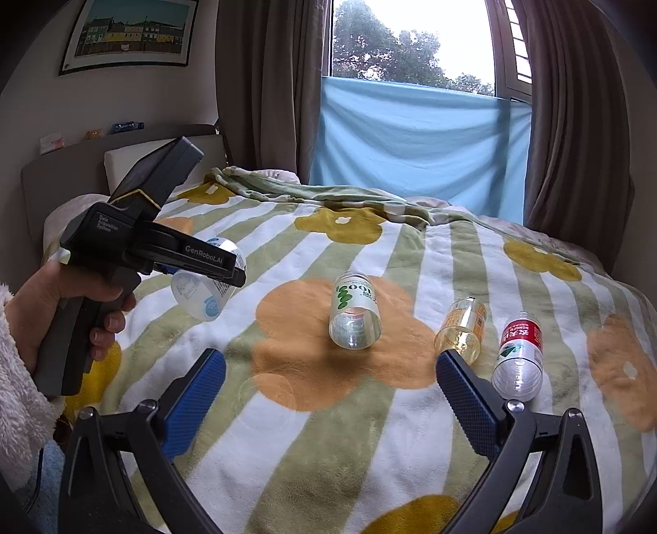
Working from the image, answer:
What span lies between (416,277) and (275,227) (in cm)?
38.0

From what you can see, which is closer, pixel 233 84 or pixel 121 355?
pixel 121 355

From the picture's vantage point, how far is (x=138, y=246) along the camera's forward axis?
11.9 cm

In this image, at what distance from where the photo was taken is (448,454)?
166 mm

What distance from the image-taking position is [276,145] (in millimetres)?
1052

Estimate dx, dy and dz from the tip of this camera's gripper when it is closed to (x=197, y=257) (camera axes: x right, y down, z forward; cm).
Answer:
(-9.1, -5.2, 2.6)

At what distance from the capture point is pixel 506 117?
0.764 m

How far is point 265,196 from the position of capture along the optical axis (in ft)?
2.811

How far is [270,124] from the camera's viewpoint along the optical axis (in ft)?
3.277

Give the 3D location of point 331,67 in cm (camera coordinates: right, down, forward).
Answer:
(1.1, -110.4, 96.7)

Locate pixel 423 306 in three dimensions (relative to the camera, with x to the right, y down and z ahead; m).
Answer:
(0.148, 0.041, 0.377)

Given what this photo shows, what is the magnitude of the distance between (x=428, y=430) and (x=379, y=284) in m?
0.277

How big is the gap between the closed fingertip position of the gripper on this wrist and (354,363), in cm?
16.4

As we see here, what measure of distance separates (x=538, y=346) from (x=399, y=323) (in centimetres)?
19.5

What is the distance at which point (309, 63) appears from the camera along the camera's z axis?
833 millimetres

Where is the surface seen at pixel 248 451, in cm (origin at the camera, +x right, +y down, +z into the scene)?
(-7.2, 15.3, 18.0)

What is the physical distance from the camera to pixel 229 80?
37.46 inches

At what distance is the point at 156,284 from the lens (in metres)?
0.404

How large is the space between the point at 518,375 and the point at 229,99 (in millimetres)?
1534

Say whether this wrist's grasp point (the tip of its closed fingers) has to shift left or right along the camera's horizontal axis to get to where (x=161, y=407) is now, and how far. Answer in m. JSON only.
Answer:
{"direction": "left", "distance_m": 0.058}

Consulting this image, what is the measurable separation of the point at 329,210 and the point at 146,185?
66.5 centimetres

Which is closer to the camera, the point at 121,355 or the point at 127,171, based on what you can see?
the point at 121,355

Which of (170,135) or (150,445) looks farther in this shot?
(170,135)

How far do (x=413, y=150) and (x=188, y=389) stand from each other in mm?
1240

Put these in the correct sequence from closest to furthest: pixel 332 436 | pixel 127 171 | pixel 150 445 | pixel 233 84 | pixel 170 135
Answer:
pixel 150 445 → pixel 332 436 → pixel 127 171 → pixel 170 135 → pixel 233 84

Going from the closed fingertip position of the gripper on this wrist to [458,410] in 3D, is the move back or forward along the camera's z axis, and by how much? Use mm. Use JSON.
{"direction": "back", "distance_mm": 45}

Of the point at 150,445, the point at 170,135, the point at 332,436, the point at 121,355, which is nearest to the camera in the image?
the point at 150,445
